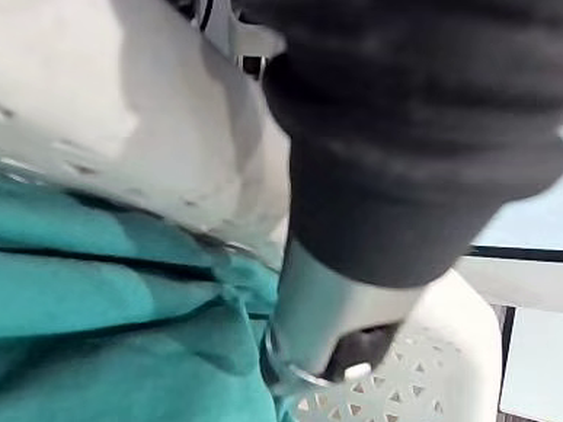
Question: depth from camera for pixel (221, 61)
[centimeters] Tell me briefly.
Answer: Close to 7.5 centimeters.

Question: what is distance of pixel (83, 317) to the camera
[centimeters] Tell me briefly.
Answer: Its depth is about 8.2 centimeters.

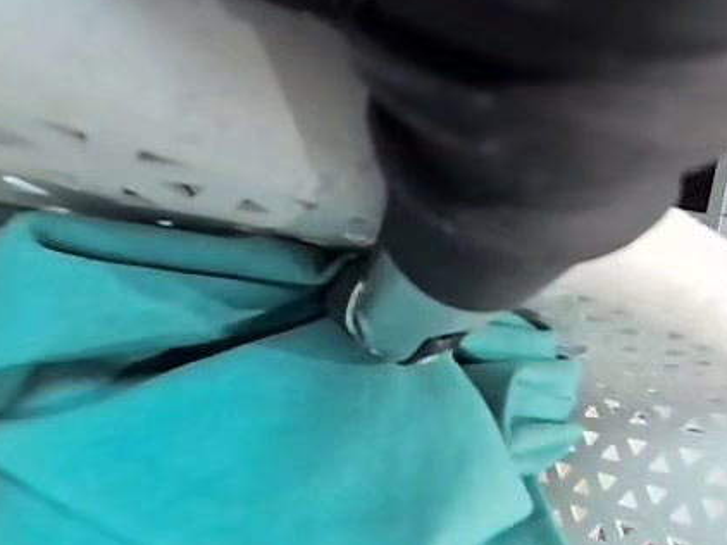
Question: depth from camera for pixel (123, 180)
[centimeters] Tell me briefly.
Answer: Close to 7.4 centimeters.

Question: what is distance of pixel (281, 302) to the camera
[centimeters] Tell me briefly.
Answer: Its depth is about 9.1 centimeters.

